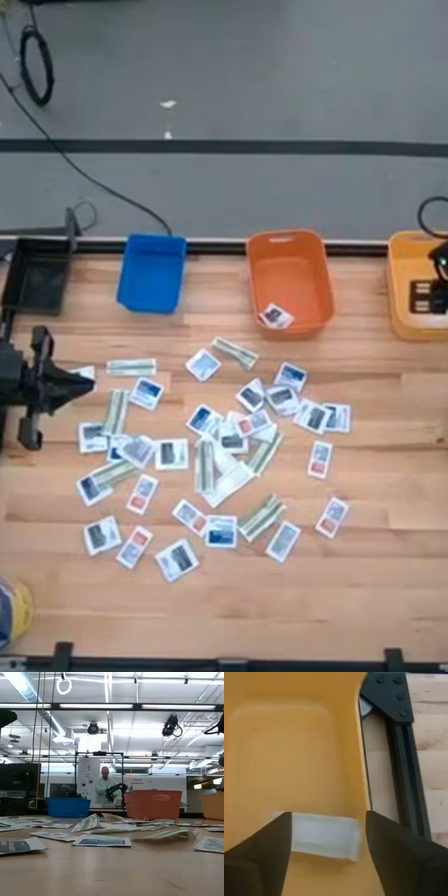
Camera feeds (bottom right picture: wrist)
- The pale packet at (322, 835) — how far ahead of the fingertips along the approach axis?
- roughly 0.036 m
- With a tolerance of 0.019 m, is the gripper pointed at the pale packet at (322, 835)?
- no
